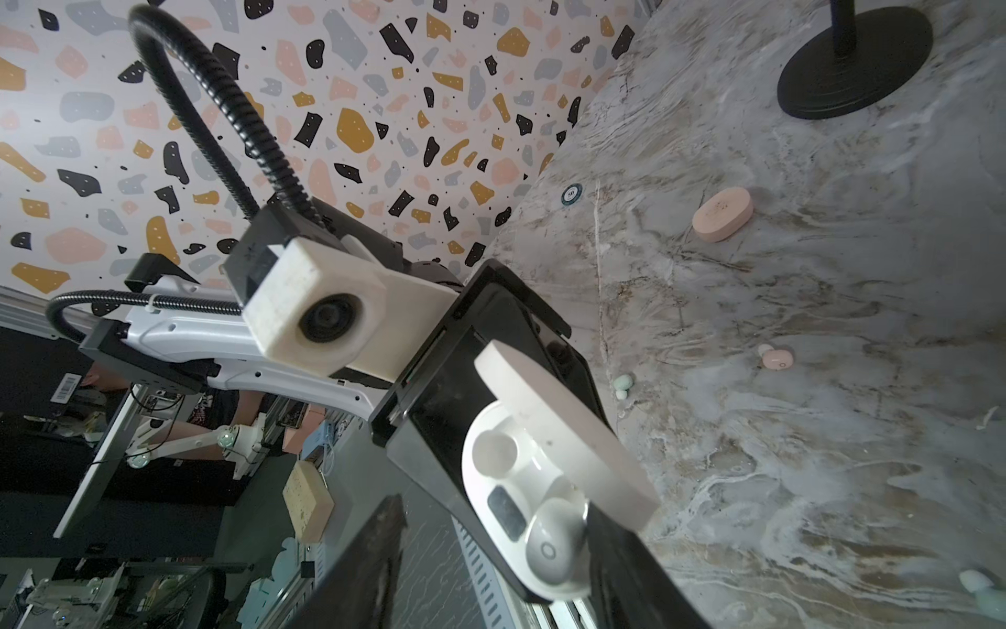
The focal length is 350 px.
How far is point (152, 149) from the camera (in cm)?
51.7
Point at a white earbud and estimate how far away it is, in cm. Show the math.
Position in the image: (557, 535)
Edges: (530, 531), (580, 550)
Apparent size = √((580 - 530)² + (550 - 531)²) = 53 px
True size ≈ 1.5 cm
Distance = focal length × true size / apparent size = 350 × 1.5 / 53 = 9.9 cm
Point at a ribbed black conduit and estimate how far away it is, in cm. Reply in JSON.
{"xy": [183, 304], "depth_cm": 30.0}
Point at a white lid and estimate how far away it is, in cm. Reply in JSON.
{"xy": [574, 437], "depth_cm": 7.8}
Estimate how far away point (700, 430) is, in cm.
34.1
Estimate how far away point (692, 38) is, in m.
0.56
